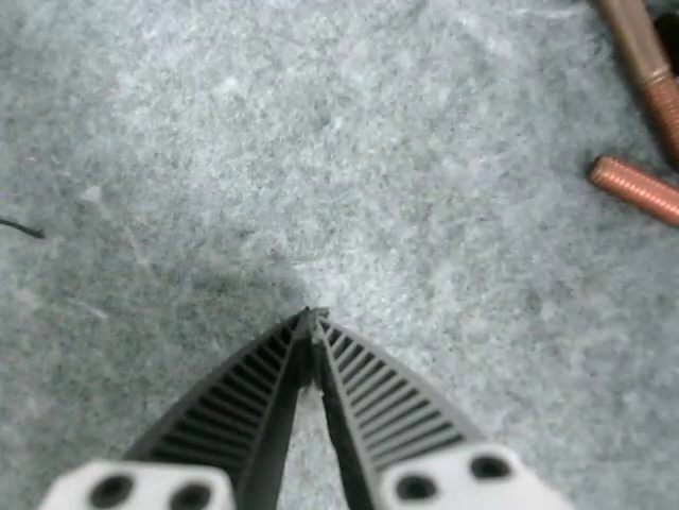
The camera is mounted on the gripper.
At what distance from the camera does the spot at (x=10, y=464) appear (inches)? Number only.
5.4
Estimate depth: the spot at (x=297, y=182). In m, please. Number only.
0.139
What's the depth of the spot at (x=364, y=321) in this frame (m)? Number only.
0.136
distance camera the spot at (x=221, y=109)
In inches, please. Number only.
5.6
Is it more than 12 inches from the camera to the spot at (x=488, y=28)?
No.
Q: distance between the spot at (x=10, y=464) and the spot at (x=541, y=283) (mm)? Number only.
160
